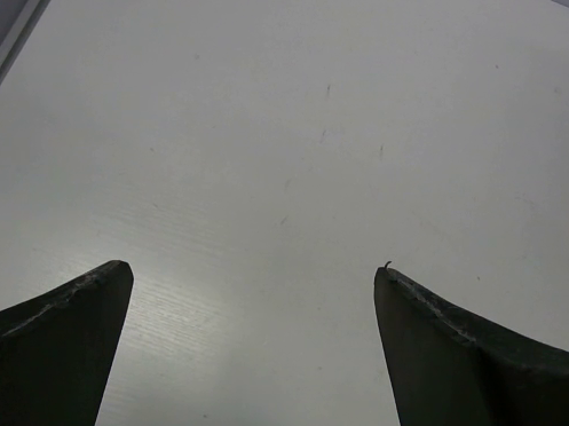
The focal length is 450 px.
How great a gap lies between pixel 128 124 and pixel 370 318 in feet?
0.950

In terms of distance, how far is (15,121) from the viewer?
39.7cm

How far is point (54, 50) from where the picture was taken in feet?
1.403

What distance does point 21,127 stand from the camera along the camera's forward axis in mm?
396

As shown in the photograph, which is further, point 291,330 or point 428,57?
point 428,57

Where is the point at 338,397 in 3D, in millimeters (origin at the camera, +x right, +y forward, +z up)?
(46, 384, -159)

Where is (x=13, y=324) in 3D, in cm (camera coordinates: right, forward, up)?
(-5.5, 8.8, -2.3)

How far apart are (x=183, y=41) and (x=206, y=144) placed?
0.392 feet

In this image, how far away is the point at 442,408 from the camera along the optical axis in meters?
0.091

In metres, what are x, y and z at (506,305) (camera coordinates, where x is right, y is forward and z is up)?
(0.221, 0.451, -0.092)

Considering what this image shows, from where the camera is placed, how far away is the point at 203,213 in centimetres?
40.9

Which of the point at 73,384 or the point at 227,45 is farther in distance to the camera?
the point at 227,45

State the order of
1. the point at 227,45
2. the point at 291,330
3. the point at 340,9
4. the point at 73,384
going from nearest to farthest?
1. the point at 73,384
2. the point at 291,330
3. the point at 227,45
4. the point at 340,9

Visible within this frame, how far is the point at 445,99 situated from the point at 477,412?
0.494m

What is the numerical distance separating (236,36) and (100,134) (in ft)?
0.591

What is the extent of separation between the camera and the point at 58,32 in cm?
43.5

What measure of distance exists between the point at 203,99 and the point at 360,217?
19.4cm

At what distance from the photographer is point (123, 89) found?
43.0cm

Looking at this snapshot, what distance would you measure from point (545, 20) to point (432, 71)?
20.7cm

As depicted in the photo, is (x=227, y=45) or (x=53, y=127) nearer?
(x=53, y=127)

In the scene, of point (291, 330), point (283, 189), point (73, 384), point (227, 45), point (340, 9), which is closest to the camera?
point (73, 384)

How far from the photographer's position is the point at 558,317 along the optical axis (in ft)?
1.508

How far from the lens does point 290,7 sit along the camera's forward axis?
0.510 metres
